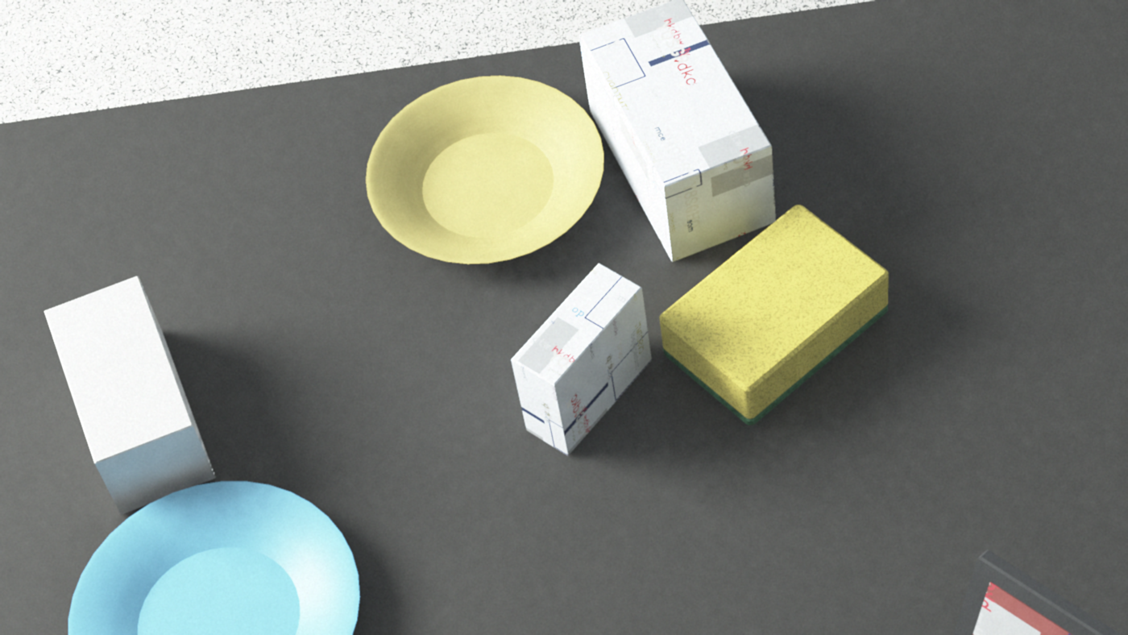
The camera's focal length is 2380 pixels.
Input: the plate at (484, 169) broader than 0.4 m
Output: No
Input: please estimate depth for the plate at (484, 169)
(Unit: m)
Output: 1.48
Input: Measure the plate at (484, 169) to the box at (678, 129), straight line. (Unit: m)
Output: 0.15
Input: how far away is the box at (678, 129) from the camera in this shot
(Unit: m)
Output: 1.39
